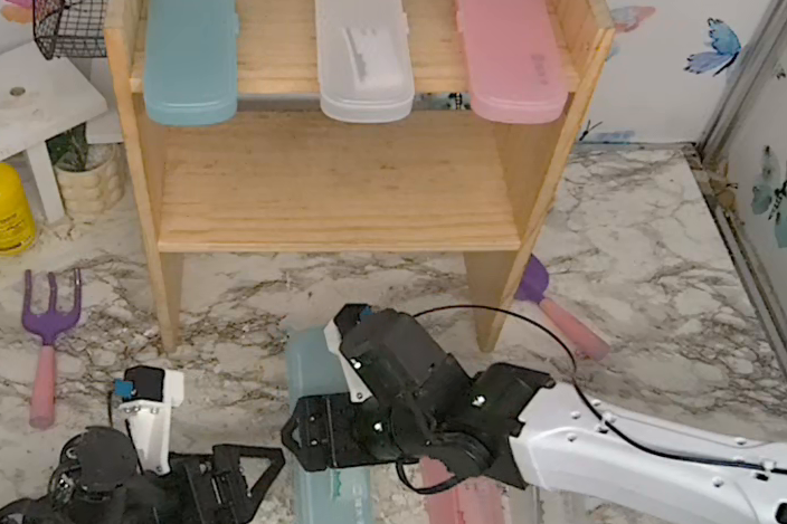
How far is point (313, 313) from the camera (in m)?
1.058
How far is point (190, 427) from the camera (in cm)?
95.9
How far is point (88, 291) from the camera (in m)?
1.084
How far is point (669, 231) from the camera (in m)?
1.144
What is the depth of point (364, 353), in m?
0.666
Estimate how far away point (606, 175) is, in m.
1.213
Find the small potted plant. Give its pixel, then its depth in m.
(88, 173), 1.087 m
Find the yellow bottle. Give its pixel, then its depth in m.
(3, 215), 1.037 m
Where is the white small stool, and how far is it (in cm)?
(16, 99), 97.0 cm
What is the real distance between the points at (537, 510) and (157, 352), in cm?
46.4
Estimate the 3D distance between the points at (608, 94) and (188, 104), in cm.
75.1
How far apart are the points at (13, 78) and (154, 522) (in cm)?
56.6
